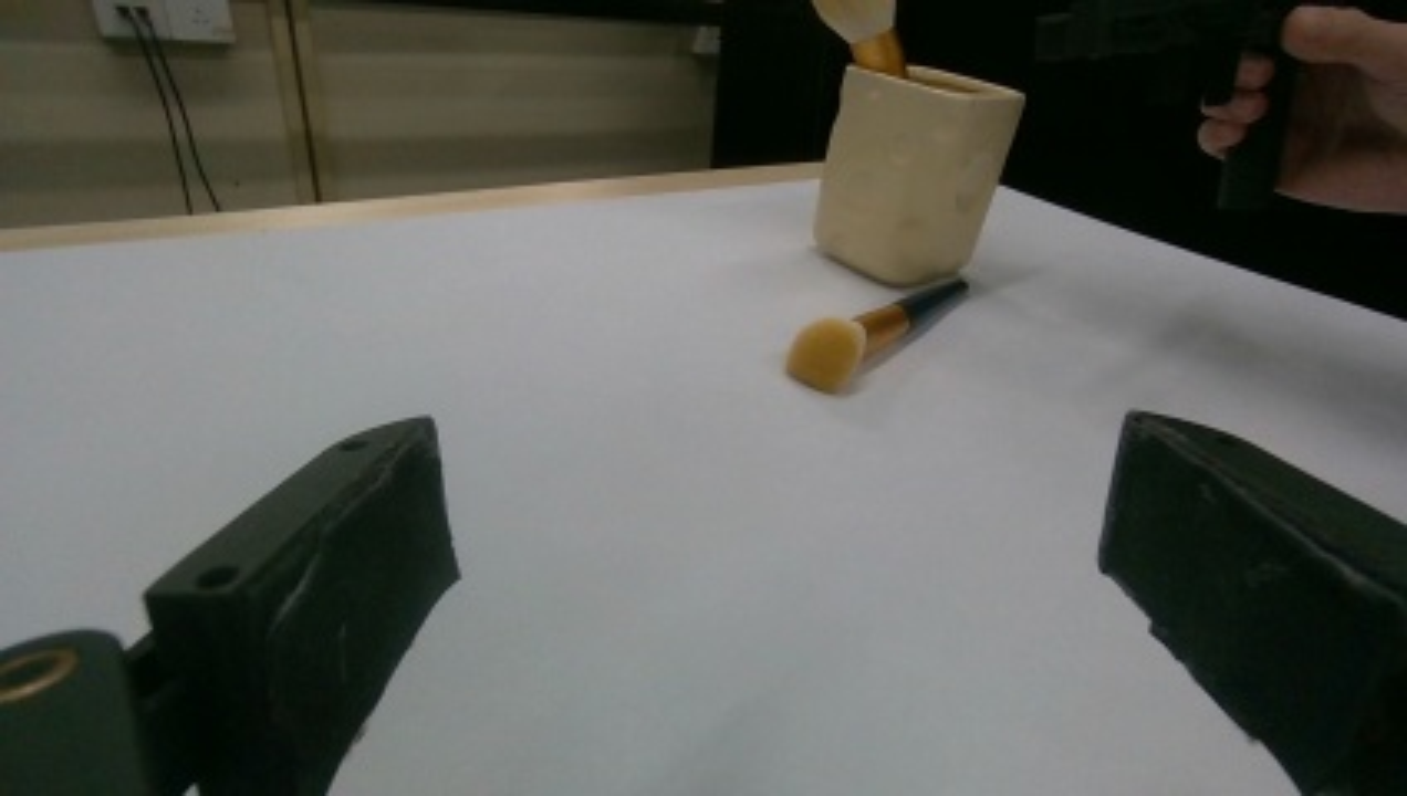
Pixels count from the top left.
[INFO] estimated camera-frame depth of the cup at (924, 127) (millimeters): 370
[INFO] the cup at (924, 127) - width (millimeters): 96
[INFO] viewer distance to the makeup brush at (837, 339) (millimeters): 305
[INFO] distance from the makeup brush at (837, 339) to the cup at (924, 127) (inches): 5.7
